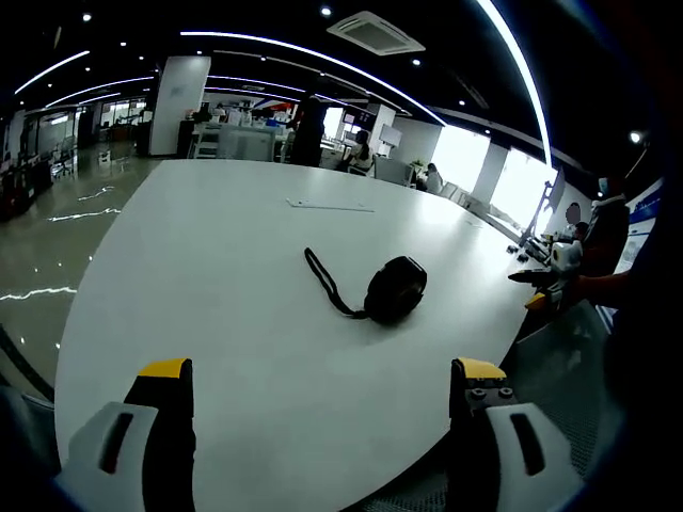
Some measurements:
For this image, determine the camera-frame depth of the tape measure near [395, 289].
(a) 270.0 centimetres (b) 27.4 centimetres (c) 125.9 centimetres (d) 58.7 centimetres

(b)

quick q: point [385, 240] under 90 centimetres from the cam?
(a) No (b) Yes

(b)

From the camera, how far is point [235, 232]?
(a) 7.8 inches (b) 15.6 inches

(b)

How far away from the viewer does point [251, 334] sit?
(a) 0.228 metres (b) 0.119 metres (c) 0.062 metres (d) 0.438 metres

(a)

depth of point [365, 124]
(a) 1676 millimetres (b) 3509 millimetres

(b)

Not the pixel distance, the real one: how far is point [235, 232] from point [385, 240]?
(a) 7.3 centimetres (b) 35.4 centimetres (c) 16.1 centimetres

(b)

